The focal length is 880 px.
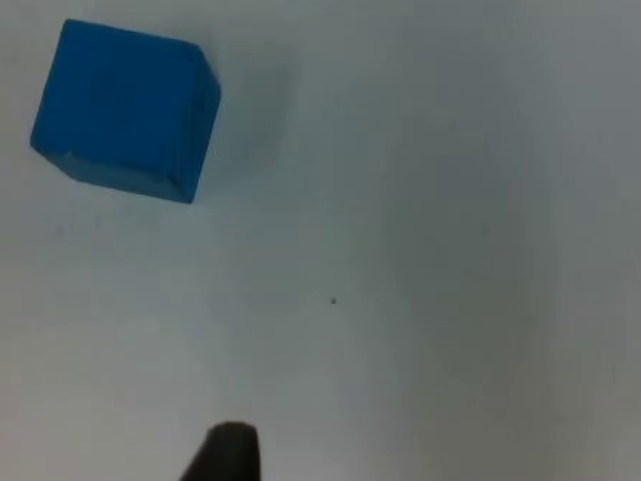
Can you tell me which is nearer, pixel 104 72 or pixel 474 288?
pixel 104 72

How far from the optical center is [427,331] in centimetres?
33.6

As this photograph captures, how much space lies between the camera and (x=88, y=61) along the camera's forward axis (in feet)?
1.017

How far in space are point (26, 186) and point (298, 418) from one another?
145mm

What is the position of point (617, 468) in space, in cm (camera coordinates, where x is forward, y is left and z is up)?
(32.3, -10.7, -8.3)

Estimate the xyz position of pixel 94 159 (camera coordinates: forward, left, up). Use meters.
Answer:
(0.305, 0.079, 0.028)

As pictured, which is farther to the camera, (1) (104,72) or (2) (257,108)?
(2) (257,108)

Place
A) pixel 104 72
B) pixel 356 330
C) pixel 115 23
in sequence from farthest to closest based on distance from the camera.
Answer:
pixel 115 23 > pixel 356 330 > pixel 104 72

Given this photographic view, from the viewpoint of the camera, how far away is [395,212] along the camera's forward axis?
13.60 inches

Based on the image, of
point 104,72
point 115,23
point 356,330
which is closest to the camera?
point 104,72

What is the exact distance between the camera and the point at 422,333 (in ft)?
1.102

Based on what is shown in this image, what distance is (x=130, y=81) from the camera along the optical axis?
1.010ft

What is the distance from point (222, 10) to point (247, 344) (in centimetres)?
13.9

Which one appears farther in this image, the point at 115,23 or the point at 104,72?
the point at 115,23

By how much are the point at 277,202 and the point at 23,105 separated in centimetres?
11.4

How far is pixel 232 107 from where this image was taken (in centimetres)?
35.7

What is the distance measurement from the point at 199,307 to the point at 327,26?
0.126m

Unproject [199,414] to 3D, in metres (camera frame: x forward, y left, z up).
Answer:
(0.334, 0.046, -0.067)

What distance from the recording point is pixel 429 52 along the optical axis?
35.7 cm

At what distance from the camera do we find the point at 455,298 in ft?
1.109

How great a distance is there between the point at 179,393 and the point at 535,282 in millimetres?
143

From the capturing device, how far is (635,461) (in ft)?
1.061

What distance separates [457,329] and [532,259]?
39mm
